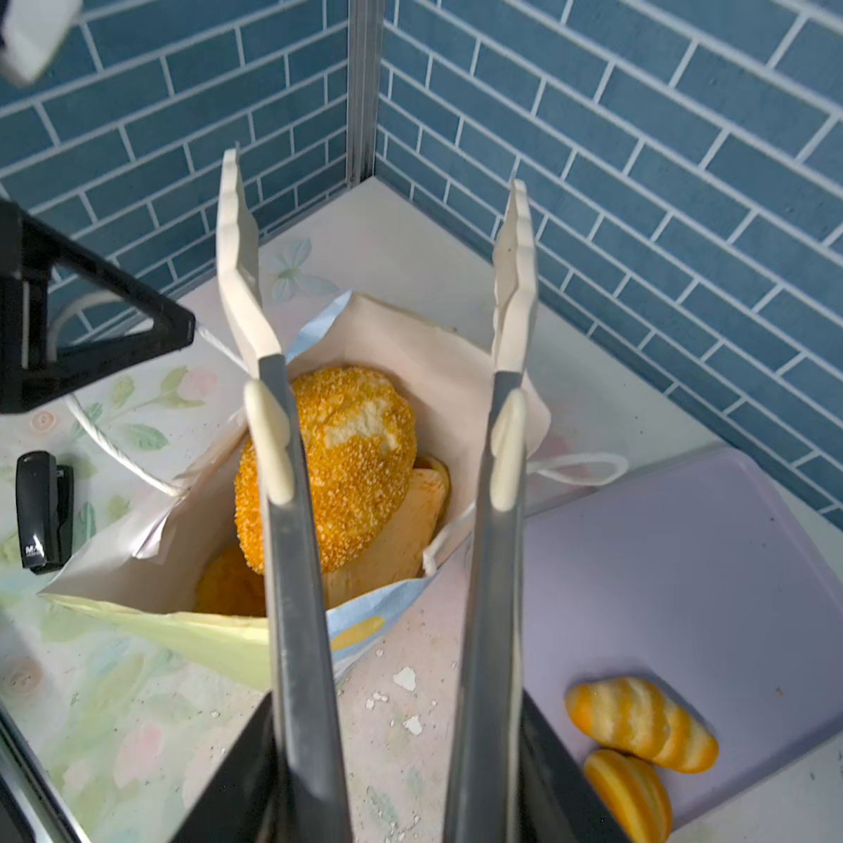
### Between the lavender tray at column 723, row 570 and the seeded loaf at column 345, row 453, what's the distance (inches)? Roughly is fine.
19

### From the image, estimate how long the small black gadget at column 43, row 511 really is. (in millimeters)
105

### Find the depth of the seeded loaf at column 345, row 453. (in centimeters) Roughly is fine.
25

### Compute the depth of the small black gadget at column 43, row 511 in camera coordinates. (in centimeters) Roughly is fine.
43

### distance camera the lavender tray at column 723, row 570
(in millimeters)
510

